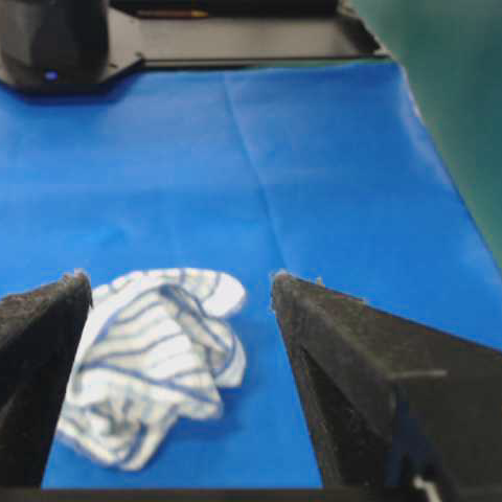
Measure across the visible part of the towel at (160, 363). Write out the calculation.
Actual span: about 15.4 cm
Endpoints: (131, 471), (186, 268)
Apparent span = sqrt((186 - 131)^2 + (471 - 268)^2) = 210 px
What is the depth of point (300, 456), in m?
0.454
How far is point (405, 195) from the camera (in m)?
0.668
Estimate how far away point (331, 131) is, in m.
0.734
